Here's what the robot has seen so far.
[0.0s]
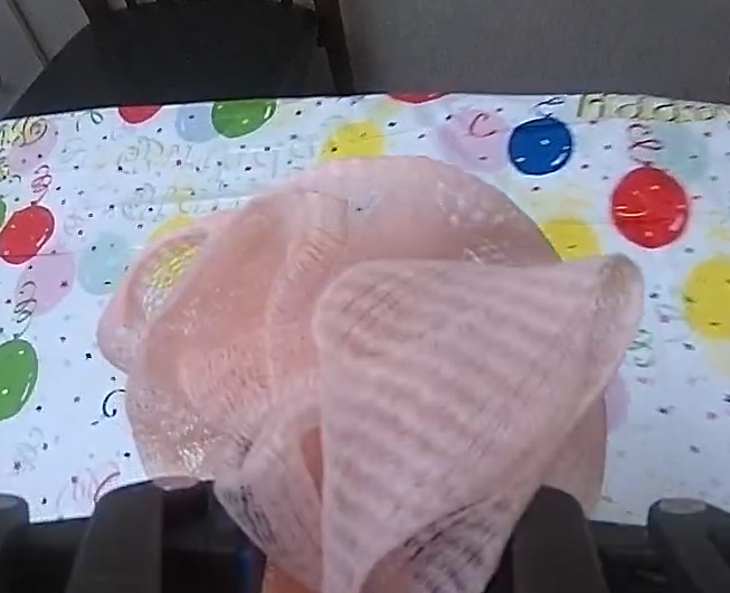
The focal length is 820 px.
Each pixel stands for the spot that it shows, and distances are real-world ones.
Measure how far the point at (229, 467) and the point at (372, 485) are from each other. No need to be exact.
1 in
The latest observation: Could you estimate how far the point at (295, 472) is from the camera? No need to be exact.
4 in
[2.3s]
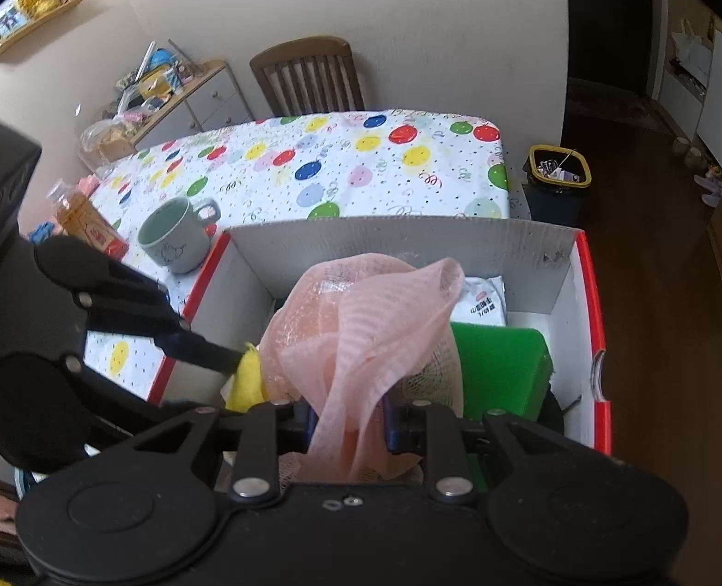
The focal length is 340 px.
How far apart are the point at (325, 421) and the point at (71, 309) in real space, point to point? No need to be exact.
5 in
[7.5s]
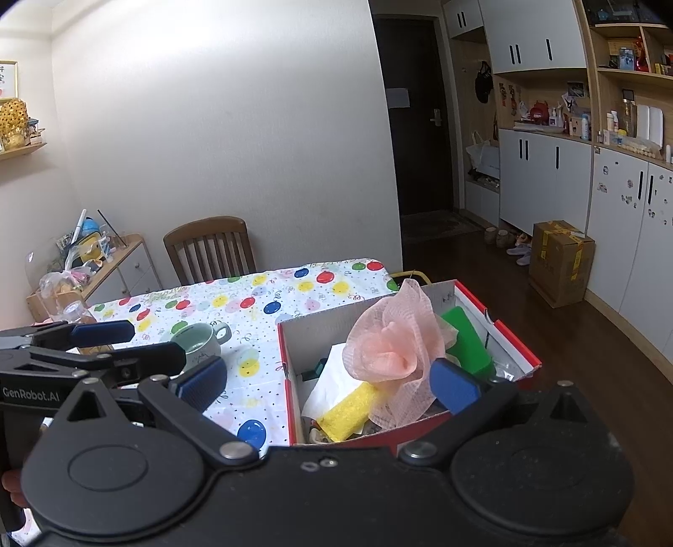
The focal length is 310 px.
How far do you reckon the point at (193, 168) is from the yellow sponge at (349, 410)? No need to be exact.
52 in
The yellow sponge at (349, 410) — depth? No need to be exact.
14 in
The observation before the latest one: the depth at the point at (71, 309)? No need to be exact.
5 in
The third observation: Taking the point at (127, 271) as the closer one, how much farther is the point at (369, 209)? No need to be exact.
11 in
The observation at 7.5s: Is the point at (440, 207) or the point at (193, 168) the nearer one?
The point at (193, 168)
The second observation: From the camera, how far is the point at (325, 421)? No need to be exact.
4 in
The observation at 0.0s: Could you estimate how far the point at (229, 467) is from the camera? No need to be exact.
4 in
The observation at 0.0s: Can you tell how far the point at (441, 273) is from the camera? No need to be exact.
4 in
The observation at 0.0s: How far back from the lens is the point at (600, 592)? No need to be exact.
3 in
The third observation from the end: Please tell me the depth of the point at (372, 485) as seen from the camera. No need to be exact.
4 in
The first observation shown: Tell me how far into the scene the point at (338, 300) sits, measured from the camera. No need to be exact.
4 in
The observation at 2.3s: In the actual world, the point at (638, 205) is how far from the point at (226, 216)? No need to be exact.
66 in
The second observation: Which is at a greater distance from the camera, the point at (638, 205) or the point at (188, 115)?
The point at (638, 205)
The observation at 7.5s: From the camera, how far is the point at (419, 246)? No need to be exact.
100 in
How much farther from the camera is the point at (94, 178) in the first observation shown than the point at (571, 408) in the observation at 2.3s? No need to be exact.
13 in
